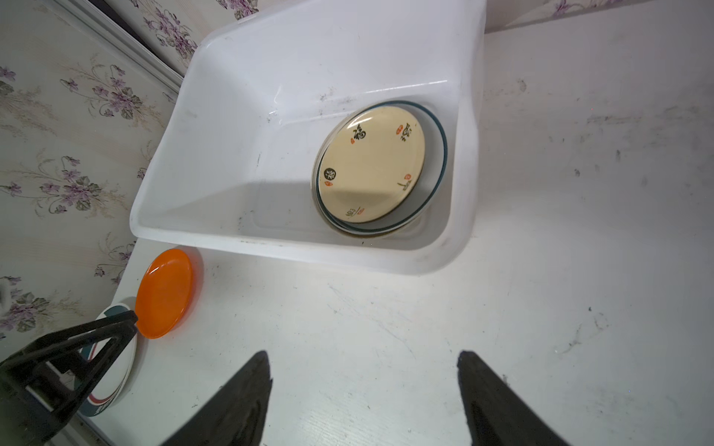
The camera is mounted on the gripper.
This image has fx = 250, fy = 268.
**Question:** I need to know whether the large white rectangular plastic bin located at column 283, row 71 is less than 110 cm from the hand's fingertips.
**Answer:** Yes

**Question:** gap between jaw tips and the cream plate located at column 373, row 160?
**Answer:** 27.0 cm

